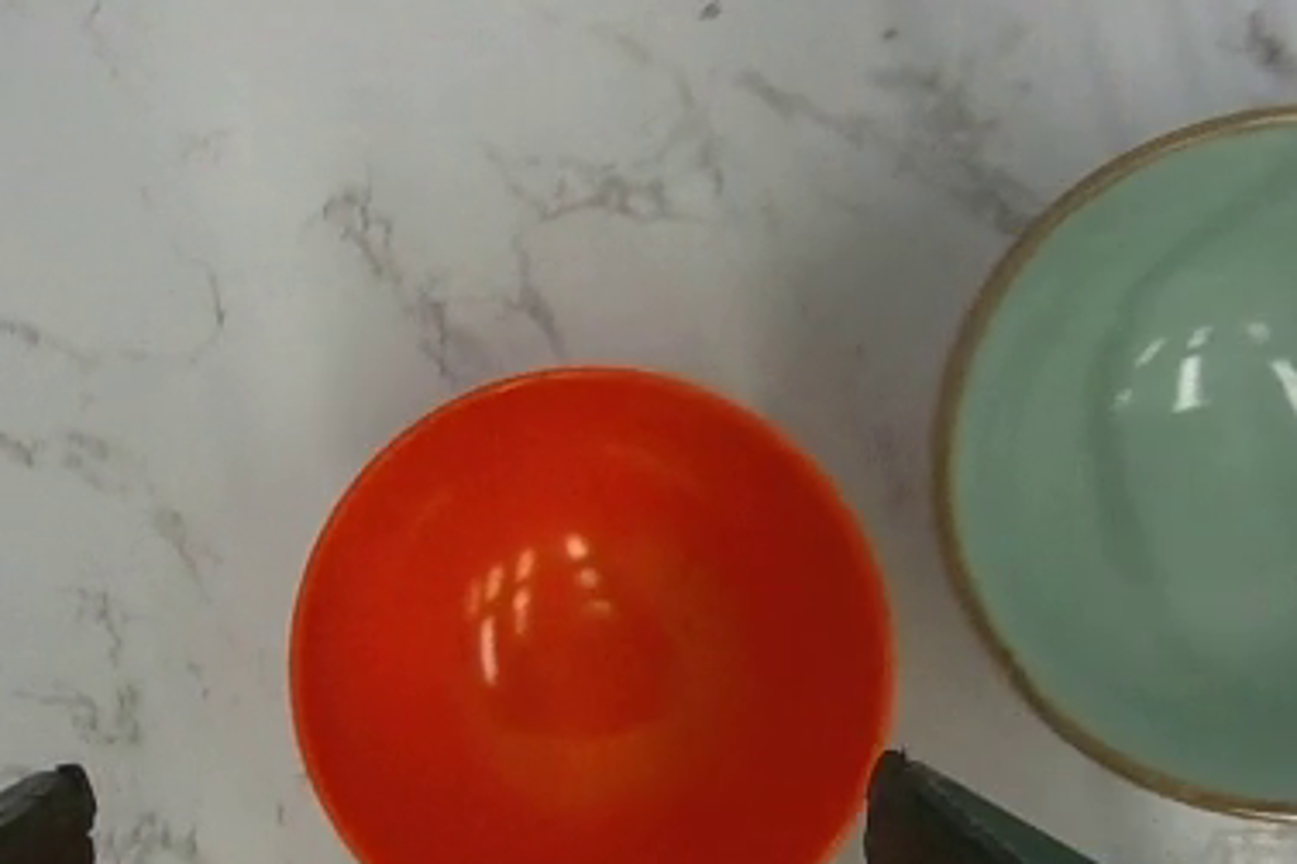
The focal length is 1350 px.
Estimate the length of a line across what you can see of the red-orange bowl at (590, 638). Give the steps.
Physical size ≈ 11.2 cm
Edges: (290, 669), (892, 669)
Size in pixels = 892 - 290 = 602 px
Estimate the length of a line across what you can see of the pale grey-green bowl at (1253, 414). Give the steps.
Physical size ≈ 11.7 cm
Edges: (1253, 115), (1253, 810)
Size in pixels = 810 - 115 = 695 px
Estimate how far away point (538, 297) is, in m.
0.308
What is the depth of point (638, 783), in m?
0.280
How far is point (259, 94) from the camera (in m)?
0.319
